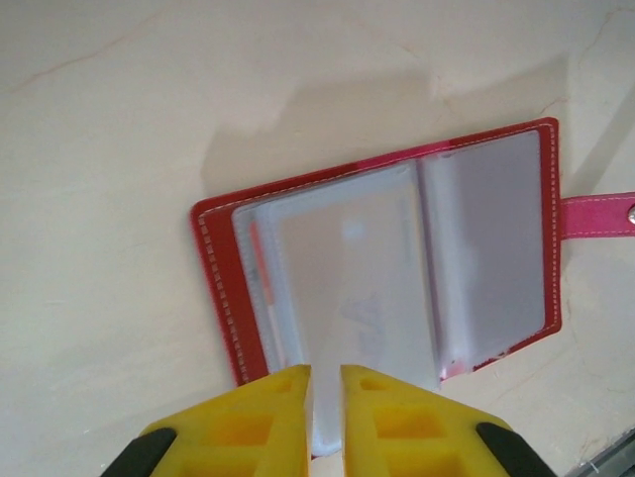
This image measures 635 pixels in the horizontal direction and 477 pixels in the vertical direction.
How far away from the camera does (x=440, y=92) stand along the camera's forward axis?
15.0cm

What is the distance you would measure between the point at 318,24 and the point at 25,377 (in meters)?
0.132

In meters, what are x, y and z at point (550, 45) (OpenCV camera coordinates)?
(0.102, -0.084, 0.171)

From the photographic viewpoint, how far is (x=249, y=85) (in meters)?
0.118

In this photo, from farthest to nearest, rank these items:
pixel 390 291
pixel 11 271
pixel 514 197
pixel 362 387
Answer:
1. pixel 514 197
2. pixel 390 291
3. pixel 11 271
4. pixel 362 387

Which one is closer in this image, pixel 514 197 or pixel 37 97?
pixel 37 97

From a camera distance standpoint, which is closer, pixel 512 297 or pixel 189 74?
pixel 189 74

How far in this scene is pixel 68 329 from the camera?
10.9 centimetres

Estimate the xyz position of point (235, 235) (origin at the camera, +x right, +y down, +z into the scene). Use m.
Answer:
(-0.024, -0.001, 0.118)

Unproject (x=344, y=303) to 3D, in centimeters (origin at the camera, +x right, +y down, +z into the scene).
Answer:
(0.9, 2.2, 13.4)

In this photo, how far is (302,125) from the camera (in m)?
0.128

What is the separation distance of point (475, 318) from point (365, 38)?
0.119 m

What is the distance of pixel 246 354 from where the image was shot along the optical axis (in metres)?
0.127

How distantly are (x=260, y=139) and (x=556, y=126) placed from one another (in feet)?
0.464

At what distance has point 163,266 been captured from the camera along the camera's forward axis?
4.60 inches

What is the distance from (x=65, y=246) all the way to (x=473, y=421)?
0.105 meters

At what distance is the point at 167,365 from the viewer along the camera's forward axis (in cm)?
12.3

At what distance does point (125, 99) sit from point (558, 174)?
177mm

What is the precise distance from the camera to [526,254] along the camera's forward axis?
17.6 centimetres

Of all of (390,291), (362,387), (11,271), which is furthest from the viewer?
(390,291)

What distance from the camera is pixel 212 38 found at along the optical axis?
111 mm

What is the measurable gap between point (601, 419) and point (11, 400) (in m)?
0.314

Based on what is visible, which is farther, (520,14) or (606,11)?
(606,11)
